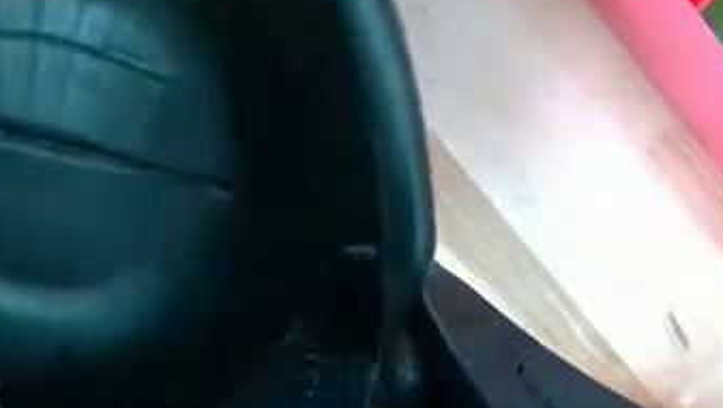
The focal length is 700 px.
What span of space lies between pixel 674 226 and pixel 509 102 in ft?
0.21

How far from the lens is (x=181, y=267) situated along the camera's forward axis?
16.0 cm

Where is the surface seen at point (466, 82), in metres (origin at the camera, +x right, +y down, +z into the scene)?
(0.029, -0.034, 0.197)

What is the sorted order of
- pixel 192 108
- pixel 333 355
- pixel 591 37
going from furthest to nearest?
pixel 591 37 > pixel 192 108 > pixel 333 355

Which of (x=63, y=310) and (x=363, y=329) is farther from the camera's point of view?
(x=63, y=310)

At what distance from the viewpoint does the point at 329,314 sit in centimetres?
8.4

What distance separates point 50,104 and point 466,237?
4.68 inches

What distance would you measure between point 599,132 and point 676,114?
0.02m

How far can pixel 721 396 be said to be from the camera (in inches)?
8.80

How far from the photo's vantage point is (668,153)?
204 millimetres

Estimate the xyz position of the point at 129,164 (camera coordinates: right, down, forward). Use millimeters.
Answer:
(-53, -9, 156)

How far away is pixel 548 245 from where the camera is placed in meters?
0.21

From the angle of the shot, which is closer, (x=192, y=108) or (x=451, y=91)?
(x=192, y=108)

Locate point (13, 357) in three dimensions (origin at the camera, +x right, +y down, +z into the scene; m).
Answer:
(-0.082, 0.036, 0.161)

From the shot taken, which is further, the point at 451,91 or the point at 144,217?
the point at 451,91

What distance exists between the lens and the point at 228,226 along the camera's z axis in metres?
0.15

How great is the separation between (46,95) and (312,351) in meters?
0.11

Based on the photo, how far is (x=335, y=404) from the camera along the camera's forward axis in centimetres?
6.4

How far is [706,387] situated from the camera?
0.22 metres

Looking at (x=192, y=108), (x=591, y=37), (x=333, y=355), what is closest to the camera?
(x=333, y=355)

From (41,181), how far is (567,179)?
14.1 centimetres

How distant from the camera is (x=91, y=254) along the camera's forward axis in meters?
0.16

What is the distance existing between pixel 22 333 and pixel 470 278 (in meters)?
0.12
